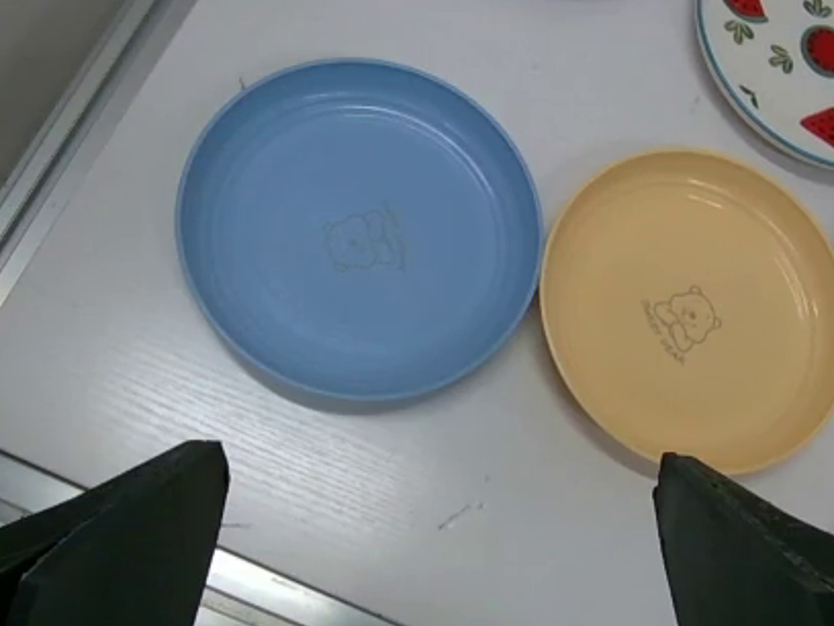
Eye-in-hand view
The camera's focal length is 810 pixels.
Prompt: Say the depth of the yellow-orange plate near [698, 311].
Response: around 48.6 cm

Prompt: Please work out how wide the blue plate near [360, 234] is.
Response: around 19.6 cm

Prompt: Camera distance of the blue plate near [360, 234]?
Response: around 45.3 cm

